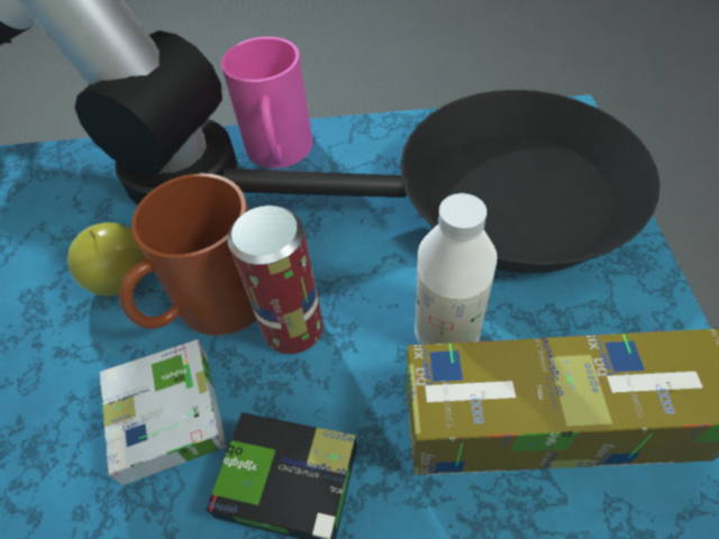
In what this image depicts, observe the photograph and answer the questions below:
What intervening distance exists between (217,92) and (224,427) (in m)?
0.33

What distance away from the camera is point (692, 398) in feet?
1.17

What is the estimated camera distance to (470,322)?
1.387ft

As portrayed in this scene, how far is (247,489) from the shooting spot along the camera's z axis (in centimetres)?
38.4

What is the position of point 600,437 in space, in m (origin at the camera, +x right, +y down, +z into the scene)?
(0.154, 0.108, 0.357)

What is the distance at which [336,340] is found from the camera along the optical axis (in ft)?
1.58

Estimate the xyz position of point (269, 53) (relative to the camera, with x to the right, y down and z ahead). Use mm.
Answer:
(-96, -228, 588)

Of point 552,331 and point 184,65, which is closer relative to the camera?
point 552,331

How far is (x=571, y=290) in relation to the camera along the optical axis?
49.9cm

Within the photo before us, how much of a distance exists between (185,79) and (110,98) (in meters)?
0.07

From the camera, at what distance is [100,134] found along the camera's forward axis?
0.53 m

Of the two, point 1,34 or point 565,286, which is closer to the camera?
point 565,286

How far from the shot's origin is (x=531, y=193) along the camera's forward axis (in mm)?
567

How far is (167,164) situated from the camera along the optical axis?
0.56 meters

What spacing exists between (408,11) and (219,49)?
727 millimetres

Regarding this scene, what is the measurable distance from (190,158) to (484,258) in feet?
1.12

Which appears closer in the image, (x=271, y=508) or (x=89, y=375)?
(x=271, y=508)

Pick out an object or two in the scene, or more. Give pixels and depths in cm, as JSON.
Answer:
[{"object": "box", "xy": [564, 402], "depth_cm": 36.0}, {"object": "mug", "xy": [197, 275], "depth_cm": 42.2}, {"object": "can", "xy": [278, 276], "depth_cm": 38.5}]
